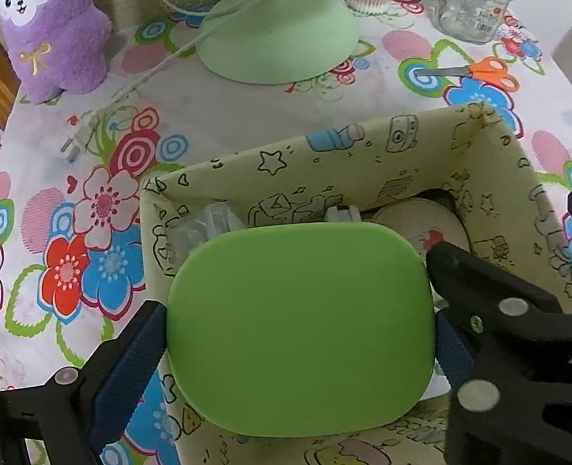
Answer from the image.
<question>Who's closer to the camera, the green rounded-square lid seen at (302, 328) or the cream lid seen at (423, 221)?</question>
<answer>the green rounded-square lid</answer>
<question>Who's closer to the camera, the spot at (221, 409) or the pale green patterned storage box seen at (507, 162)?</question>
<answer>the spot at (221, 409)</answer>
<question>Who's closer to the camera, the spot at (534, 205) or the spot at (319, 363)?</question>
<answer>the spot at (319, 363)</answer>
<question>Who's closer to the camera, the spot at (397, 150) or the spot at (231, 359)?</question>
<answer>the spot at (231, 359)</answer>
